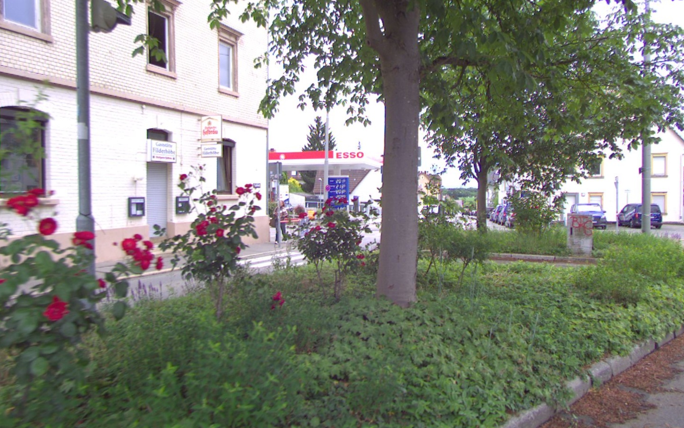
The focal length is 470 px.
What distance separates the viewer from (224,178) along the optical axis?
16698mm

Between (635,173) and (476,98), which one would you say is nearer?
(476,98)

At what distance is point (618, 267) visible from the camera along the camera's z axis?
683cm

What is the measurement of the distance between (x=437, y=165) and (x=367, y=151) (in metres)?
30.0

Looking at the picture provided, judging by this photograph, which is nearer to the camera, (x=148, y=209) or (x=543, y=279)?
(x=543, y=279)

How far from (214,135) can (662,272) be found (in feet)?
38.6

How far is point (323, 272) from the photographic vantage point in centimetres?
699

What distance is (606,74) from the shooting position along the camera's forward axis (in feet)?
21.2

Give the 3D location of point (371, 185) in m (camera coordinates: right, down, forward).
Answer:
(4.33, -4.21, 70.88)

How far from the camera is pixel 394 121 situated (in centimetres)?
427

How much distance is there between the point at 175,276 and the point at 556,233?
10.7 meters

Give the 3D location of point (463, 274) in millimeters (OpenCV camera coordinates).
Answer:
(1965, 947, 7831)

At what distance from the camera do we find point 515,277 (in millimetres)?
7284

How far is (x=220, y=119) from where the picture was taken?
14.3 m

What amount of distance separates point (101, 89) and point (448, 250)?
9541 millimetres

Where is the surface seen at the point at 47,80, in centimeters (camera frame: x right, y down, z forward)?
(-653, -285, 995)

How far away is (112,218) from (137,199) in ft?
2.99

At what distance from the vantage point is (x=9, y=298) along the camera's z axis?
300 inches

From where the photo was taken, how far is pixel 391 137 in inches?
169

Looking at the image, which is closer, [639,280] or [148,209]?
[639,280]

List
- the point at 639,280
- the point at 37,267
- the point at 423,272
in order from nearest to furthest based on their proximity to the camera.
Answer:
the point at 639,280, the point at 423,272, the point at 37,267

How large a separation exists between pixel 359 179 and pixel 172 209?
194 feet

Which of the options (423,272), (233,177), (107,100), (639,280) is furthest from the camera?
(233,177)
